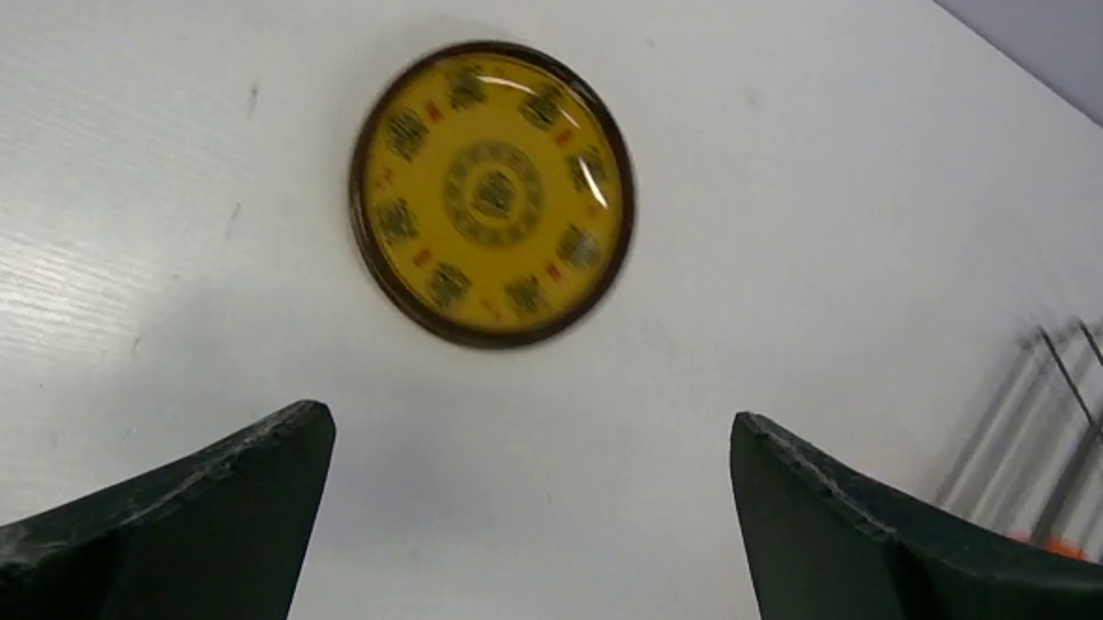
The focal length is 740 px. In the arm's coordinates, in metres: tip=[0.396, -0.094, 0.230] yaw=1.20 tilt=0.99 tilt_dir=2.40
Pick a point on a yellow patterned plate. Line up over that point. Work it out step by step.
Yellow patterned plate: pixel (491, 167)
Going straight down, the gripper lands at: (317, 382)
Error right in the image ≈ 0.082 m
Error up in the image ≈ 0.109 m
Image right, in the arm's axes = (cos(yaw), sin(yaw)) = (cos(1.20), sin(1.20)) = (0.362, 0.932)
Image up, in the arm's axes = (-sin(yaw), cos(yaw)) = (-0.932, 0.362)
Move = error right × image right + error up × image up = 0.082 × (0.362, 0.932) + 0.109 × (-0.932, 0.362) = (-0.072, 0.116) m
Target = tip + move = (0.396, -0.094) + (-0.072, 0.116) = (0.324, 0.022) m
Distance to move = √((-0.072)² + 0.116²) = 0.137 m
Already lined up (within 0.02 m)? 0.137 ≥ 0.02, so no
